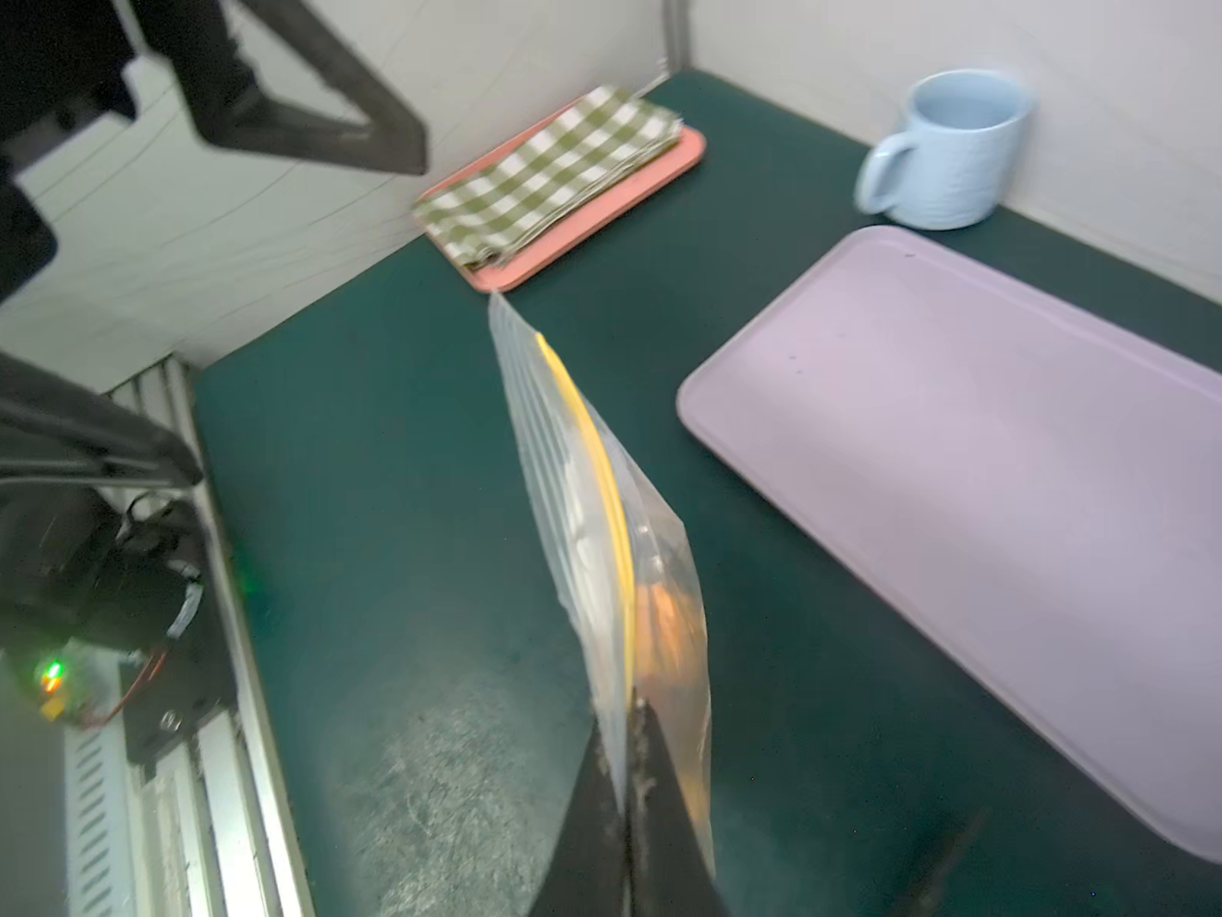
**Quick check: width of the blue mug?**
10.0 centimetres.

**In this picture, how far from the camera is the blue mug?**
44.7 centimetres.

